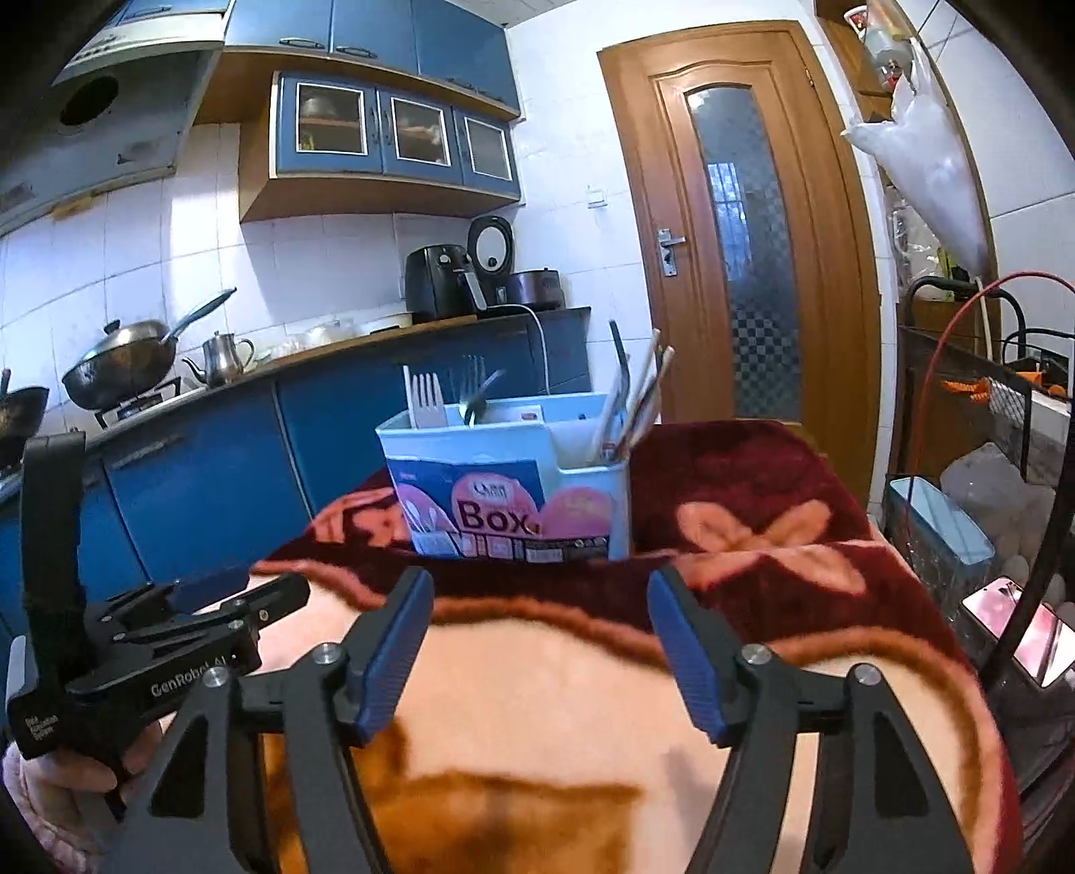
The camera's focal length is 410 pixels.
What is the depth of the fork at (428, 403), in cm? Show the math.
Real size ≈ 3.9 cm
Opposite edges: (426, 373), (431, 428)
Size in pixels = √((431 - 426)² + (428 - 373)²) = 55 px
Distance from the camera = focal length · real size / size in pixels = 410 · 3.9 / 55 = 29.1 cm
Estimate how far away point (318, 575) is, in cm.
32.2
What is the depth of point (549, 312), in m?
1.395
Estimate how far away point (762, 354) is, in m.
1.265
